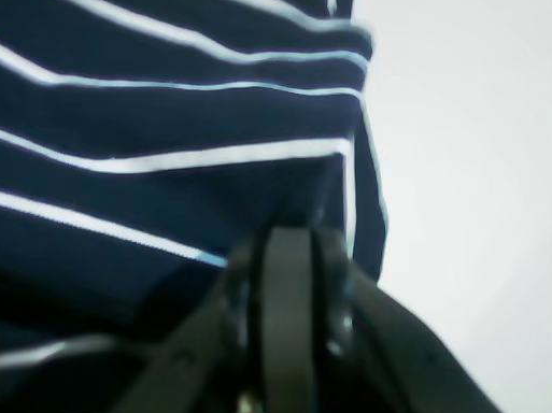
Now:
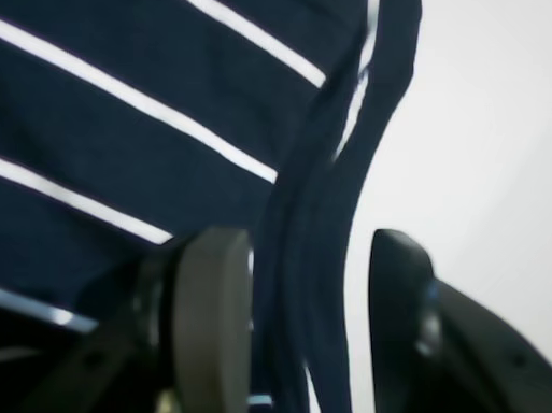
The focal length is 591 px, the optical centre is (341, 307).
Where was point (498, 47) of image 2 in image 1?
[436, 258]
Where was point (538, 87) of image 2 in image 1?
[469, 287]
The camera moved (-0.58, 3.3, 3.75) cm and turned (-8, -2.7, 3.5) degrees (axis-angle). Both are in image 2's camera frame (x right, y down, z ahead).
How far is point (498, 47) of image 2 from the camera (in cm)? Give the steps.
Same point in image 1: (436, 258)
Lens distortion: small
With the camera's turn undone = (436, 258) rotated by (8, 2.7, -3.5) degrees = (461, 166)
Shift in y = 166 - 47 = 119 px
Pixels from centre = 166 - 307 = -141 px
Depth = (focal length × move down - pixels from centre × move ahead) / shift = (591 × 3.3 - (-141) × 3.75) / 119 = (1950.3 - (-528.75)) / 119 = 2479.05 / 119 = 20.8 cm
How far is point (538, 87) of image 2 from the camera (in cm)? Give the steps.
Same point in image 1: (469, 287)
Lens distortion: small
With the camera's turn undone = (469, 287) rotated by (8, 2.7, -3.5) degrees = (497, 194)
Shift in y = 194 - 87 = 107 px
Pixels from centre = 194 - 307 = -113 px
Depth = (focal length × move down - pixels from centre × move ahead) / shift = (591 × 3.3 - (-113) × 3.75) / 107 = (1950.3 - (-423.75)) / 107 = 2374.05 / 107 = 22.2 cm
